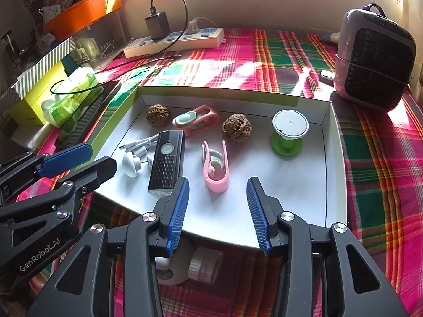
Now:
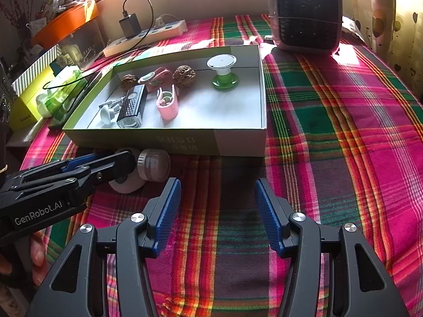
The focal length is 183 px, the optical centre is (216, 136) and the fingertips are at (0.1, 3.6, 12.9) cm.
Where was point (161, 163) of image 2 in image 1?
[217, 271]
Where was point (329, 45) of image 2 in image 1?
[391, 105]
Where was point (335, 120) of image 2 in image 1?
[387, 209]
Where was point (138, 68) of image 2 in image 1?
[170, 95]
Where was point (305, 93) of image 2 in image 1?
[367, 171]
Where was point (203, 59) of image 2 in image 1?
[259, 106]
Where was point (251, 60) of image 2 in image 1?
[316, 114]
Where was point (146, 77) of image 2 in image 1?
[184, 117]
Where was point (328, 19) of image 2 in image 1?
[398, 77]
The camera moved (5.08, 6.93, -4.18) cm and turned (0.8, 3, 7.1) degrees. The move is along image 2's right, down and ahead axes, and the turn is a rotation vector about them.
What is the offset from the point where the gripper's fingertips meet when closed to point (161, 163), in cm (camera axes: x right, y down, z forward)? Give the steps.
Same point in image 1: (217, 271)
Lens distortion: too large to triangulate
Estimated depth ≈ 13.9 cm
Right of the camera = (x - centre x) × depth / focal length = (161 - 216) × 13.9 / 183 = -4.2 cm
Down from the camera = (y - centre y) × depth / focal length = (163 - 136) × 13.9 / 183 = 2.1 cm
Offset = (right, down, depth) - fingertips = (-4.2, 2.1, 13.9) - (0.1, 3.6, 12.9) = (-4.3, -1.5, 1.0) cm
Between the fingers? maybe
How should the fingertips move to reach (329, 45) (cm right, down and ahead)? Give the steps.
Same point in image 1: (391, 105)
Lens distortion: too large to triangulate
Estimated depth ≈ 21.4 cm
Right of the camera ≈ 17.5 cm
Down from the camera ≈ -13.9 cm
Offset = (right, down, depth) - fingertips = (17.5, -13.9, 21.4) - (0.1, 3.6, 12.9) = (17.4, -17.5, 8.5) cm
Between the fingers? no
